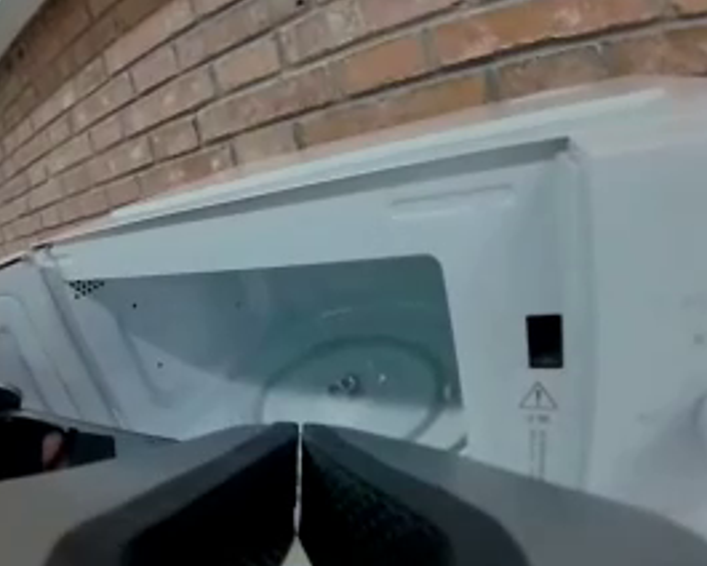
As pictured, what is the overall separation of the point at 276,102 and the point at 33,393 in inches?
16.67

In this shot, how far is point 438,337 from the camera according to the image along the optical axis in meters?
0.396

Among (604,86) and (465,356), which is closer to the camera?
(465,356)

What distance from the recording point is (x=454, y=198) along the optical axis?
0.123 meters

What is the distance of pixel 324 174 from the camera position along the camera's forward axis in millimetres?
136

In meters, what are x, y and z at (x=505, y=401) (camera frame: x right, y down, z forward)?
(0.058, 0.045, 0.151)

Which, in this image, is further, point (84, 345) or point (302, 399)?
point (302, 399)

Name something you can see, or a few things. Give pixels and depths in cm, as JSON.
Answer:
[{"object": "plate", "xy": [372, 377], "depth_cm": 37.8}]

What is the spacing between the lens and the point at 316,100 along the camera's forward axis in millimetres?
460

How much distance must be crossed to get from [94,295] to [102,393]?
0.085m

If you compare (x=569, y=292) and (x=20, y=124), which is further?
(x=20, y=124)

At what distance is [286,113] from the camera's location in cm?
48.2

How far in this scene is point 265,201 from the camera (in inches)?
5.85

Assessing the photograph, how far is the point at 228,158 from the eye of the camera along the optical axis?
0.550 meters

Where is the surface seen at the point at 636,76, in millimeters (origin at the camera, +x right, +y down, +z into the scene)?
(279, -186, 324)

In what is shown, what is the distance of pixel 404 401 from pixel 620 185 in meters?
0.285

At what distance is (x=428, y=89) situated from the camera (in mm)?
407

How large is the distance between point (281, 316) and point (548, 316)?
1.333 feet
